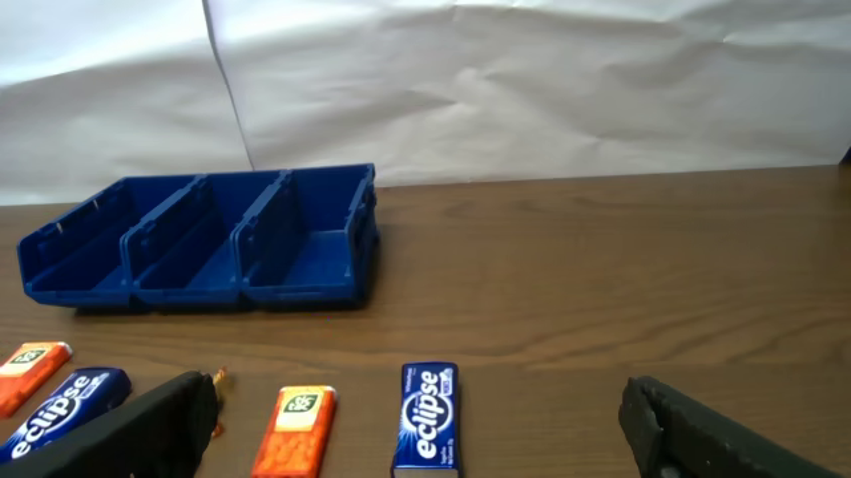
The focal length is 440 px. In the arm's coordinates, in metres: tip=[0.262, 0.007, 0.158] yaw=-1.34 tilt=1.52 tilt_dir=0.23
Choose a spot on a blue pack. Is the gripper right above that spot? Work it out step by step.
Blue pack: at (428, 418)
Where the gripper would land: below the picture
Gap right in the picture ≈ -0.011 m
Gap up in the picture ≈ 0.095 m
Picture right, in the arm's axes = (cos(yaw), sin(yaw)) = (cos(-1.34), sin(-1.34)) = (0.229, -0.973)
Picture up, in the arm's axes = (-sin(yaw), cos(yaw)) = (0.973, 0.229)
Move = gap right × picture right + gap up × picture up = -0.011 × (0.229, -0.973) + 0.095 × (0.973, 0.229) = (0.090, 0.032) m
Goal = tip + move = (0.262, 0.007) + (0.090, 0.032) = (0.352, 0.039) m
Distance to move = √(0.090² + 0.032²) = 0.096 m
Lined up (within 0.02 m)? 0.096 ≥ 0.02, so no
